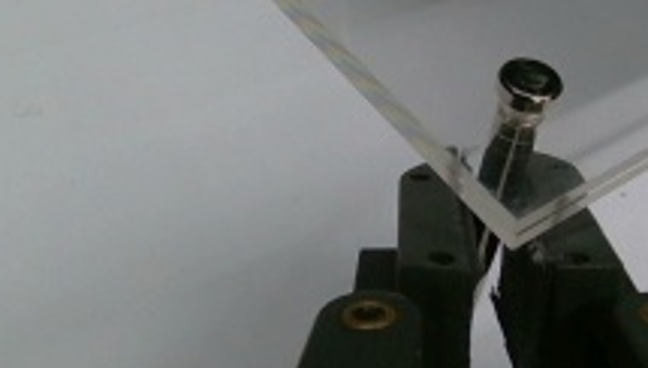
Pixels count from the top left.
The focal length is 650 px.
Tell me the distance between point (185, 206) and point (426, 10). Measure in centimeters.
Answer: 8.3
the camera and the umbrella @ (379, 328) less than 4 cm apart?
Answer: not in view
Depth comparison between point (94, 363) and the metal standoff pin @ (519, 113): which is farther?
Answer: point (94, 363)
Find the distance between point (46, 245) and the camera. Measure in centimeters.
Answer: 12.7
